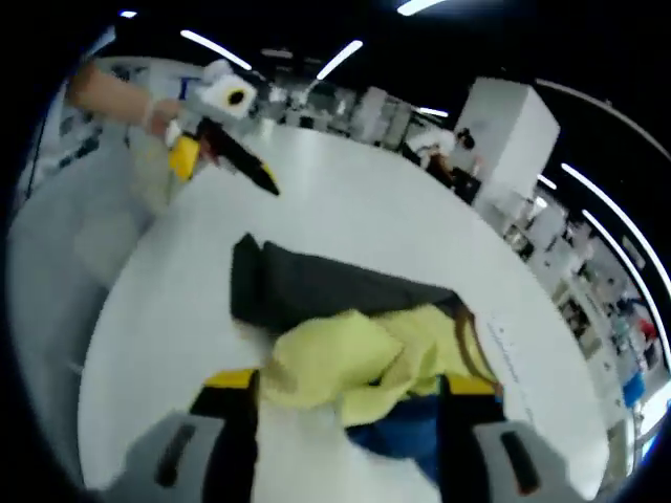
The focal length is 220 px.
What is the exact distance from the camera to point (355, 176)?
68.4 centimetres

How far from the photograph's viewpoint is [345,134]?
5.01m

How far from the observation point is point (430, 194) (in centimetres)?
88.2

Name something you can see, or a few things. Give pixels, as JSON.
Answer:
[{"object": "garment", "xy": [347, 314]}]

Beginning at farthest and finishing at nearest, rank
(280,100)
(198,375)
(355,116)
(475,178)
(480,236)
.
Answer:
(355,116)
(280,100)
(475,178)
(480,236)
(198,375)

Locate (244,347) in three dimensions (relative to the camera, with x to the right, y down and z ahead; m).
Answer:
(-0.093, 0.072, 0.181)

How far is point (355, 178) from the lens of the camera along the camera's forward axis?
663mm

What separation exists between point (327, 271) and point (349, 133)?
5.99m

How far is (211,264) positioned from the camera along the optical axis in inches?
9.24

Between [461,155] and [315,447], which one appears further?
[461,155]

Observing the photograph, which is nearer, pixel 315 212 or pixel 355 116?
pixel 315 212

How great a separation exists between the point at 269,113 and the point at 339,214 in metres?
5.43

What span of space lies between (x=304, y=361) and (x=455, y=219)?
0.78m

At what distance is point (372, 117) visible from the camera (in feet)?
15.82

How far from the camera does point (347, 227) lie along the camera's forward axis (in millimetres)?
401

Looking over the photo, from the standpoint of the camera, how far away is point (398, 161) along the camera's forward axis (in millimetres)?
1316

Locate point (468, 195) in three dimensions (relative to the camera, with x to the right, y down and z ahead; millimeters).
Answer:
(1449, -880, 2184)

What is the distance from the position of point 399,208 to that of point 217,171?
1.628 feet
